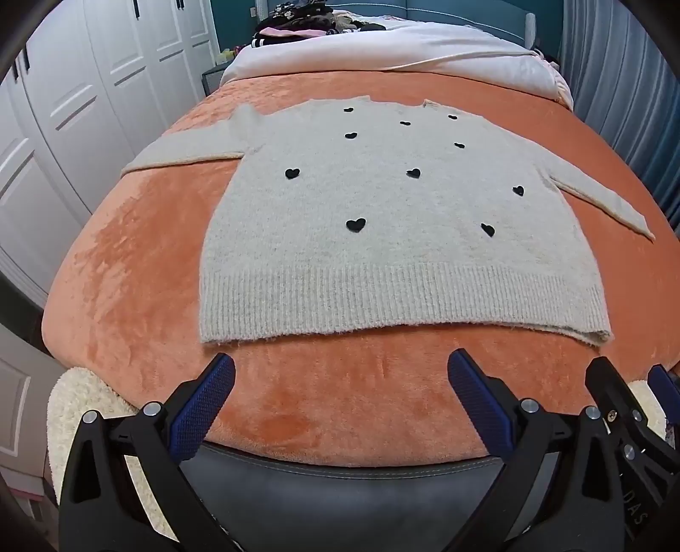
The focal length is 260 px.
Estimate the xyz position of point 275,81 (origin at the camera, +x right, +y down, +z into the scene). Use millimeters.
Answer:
(-224, -680, 710)

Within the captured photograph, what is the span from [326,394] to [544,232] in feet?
1.073

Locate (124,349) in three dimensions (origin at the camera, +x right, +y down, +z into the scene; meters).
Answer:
(-0.225, 0.077, 0.197)

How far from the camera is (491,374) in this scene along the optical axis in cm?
18.7

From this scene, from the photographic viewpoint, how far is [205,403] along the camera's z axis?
77 mm

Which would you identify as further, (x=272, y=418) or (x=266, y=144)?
(x=266, y=144)

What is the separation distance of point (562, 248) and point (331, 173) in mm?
330

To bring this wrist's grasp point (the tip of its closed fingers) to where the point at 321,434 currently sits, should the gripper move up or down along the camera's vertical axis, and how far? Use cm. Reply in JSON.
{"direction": "down", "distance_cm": 8.6}

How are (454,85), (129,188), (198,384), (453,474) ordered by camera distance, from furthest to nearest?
(454,85) → (129,188) → (453,474) → (198,384)

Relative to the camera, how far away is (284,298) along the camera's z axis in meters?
0.225

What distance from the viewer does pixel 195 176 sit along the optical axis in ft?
1.196

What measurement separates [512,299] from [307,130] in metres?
0.407

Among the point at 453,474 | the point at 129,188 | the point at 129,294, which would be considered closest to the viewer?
the point at 453,474

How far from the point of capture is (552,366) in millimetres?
182

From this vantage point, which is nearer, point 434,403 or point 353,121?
point 434,403

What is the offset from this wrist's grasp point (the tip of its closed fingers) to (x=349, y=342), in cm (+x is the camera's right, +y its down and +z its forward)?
(0.8, 1.9, 7.8)

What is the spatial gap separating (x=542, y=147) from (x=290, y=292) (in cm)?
64.2

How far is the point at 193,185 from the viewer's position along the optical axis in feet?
1.137

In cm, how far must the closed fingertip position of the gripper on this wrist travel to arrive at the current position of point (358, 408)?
8.4

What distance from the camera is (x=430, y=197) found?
0.979 ft

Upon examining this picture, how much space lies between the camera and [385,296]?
0.224 m

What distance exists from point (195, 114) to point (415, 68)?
80.5cm

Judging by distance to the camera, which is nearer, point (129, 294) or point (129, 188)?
point (129, 294)

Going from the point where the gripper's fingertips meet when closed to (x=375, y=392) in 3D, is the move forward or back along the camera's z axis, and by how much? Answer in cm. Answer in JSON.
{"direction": "forward", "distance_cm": 5.6}

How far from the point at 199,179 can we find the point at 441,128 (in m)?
0.442

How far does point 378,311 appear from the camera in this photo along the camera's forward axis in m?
0.215

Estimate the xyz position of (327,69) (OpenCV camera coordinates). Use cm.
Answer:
(-4.3, -78.2, 76.5)
